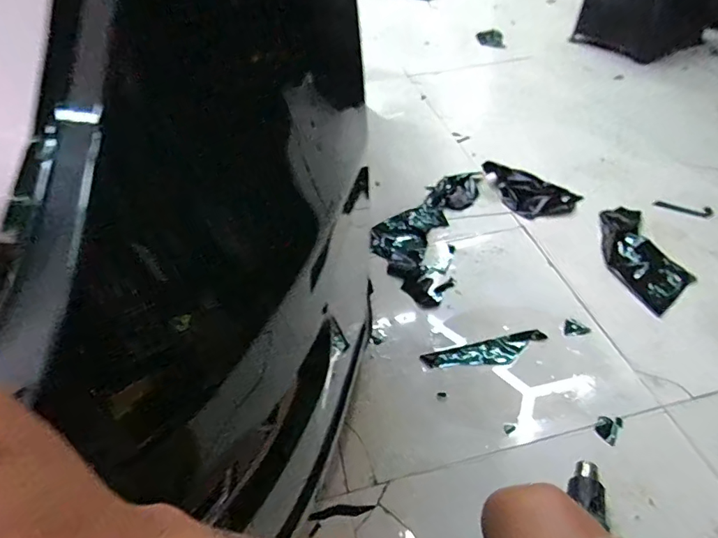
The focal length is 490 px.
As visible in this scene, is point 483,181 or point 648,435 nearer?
point 648,435

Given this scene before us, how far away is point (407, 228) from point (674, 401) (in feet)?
2.504

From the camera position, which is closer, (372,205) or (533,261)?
(533,261)

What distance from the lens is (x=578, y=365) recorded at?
100.2 centimetres

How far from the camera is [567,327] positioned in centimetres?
109.8

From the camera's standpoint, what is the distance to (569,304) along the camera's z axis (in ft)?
3.803

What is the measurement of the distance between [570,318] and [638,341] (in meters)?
0.151

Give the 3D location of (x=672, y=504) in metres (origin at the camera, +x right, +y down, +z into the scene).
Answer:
(0.518, 0.389, 0.780)

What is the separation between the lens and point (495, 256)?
1300mm

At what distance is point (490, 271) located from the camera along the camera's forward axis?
4.157 ft

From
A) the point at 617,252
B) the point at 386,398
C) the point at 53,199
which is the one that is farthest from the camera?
the point at 617,252

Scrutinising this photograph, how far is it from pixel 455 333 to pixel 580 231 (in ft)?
1.643

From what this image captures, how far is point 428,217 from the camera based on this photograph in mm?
1419

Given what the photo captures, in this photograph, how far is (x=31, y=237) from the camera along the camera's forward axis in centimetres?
23.0

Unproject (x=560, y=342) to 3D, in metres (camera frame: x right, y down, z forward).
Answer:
(0.440, 0.160, 1.044)

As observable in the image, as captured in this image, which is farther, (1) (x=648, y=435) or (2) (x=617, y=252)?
(2) (x=617, y=252)

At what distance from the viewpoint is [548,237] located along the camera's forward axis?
1.339m

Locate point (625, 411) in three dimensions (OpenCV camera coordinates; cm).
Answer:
(52.0, 27.8, 92.7)

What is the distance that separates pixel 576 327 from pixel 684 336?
231 mm

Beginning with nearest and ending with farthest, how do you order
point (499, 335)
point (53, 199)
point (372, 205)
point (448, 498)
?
point (53, 199), point (448, 498), point (499, 335), point (372, 205)

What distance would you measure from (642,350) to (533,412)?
32.1 centimetres

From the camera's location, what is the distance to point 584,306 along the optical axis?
3.756 ft

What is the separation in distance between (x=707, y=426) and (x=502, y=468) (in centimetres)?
39.2
